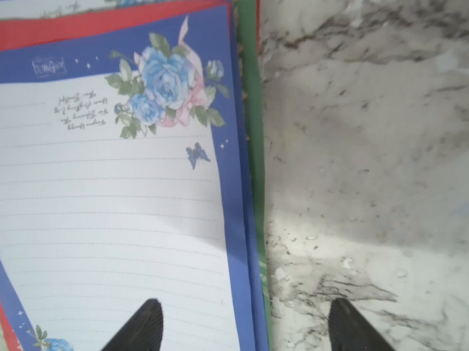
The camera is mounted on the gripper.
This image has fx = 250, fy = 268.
[INFO] end effector approach distance the blue-bordered lined stationery sheet located at (83, 135): 5.4 centimetres.
[INFO] claw alignment to the blue-bordered lined stationery sheet located at (83, 135): Left by 7.9 centimetres, up by 5.0 centimetres.
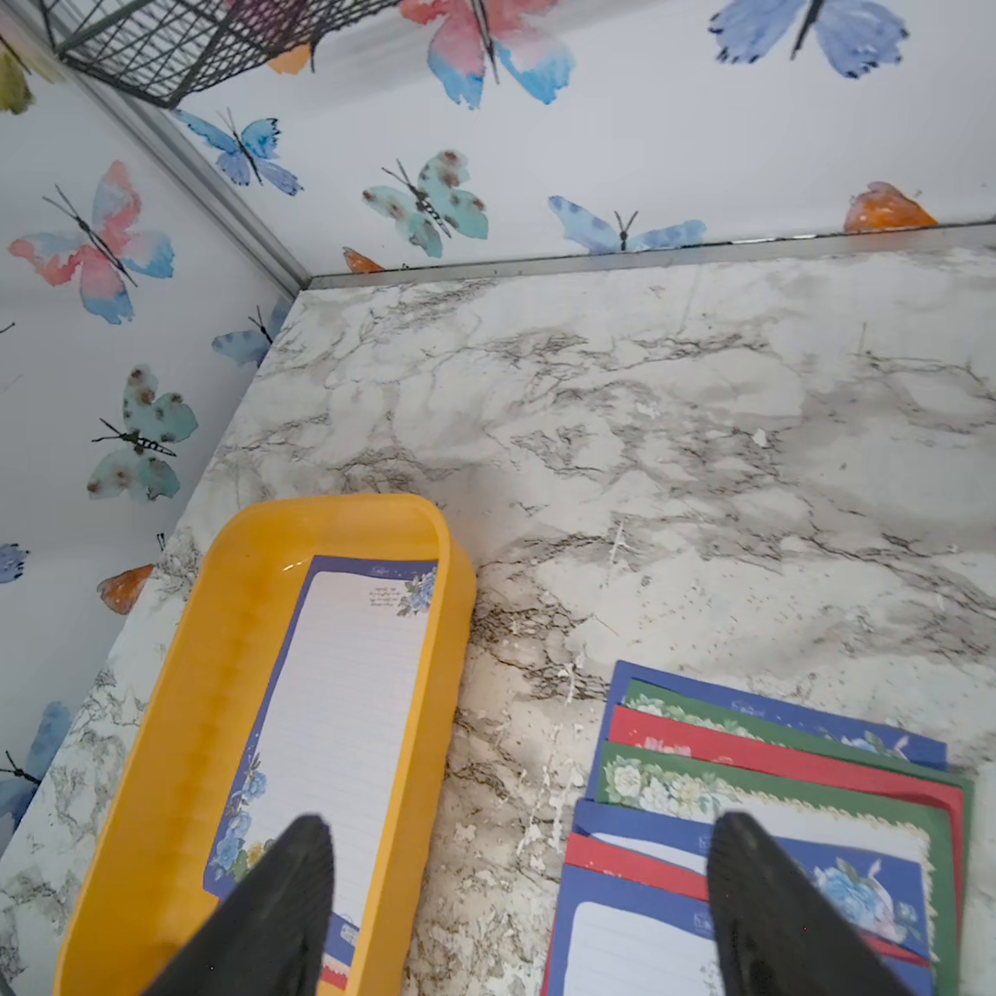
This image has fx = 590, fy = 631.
[INFO] end effector approach distance the blue-bordered lined stationery sheet located at (323, 752): 25.2 centimetres.
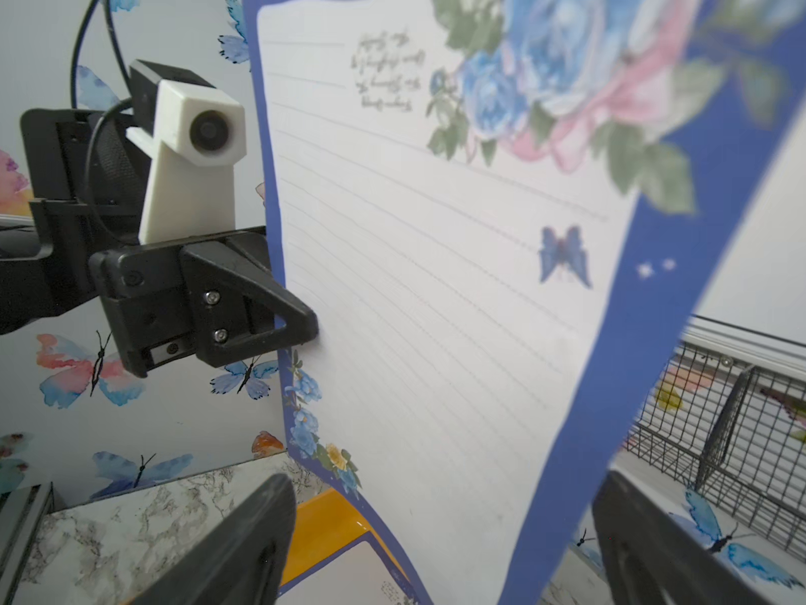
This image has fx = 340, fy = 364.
[INFO] end effector approach distance the blue-bordered lined stationery sheet located at (515, 158): 2.0 centimetres.
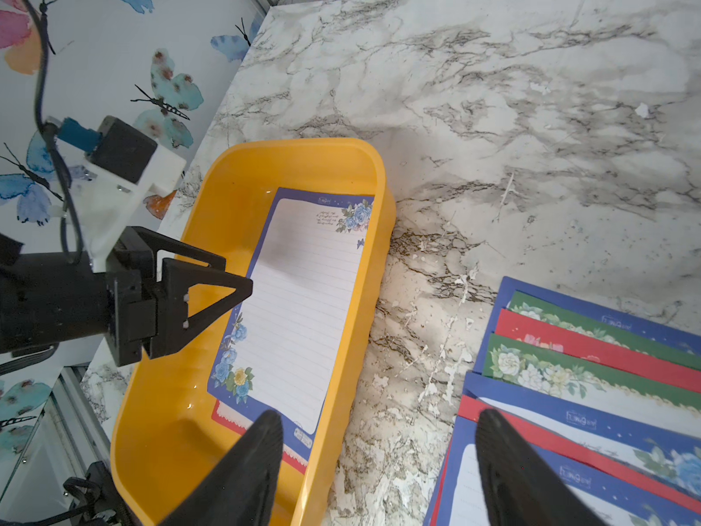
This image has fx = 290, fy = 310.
[INFO] end effector approach distance the shallow yellow-orange plastic tray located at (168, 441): 14.5 centimetres.
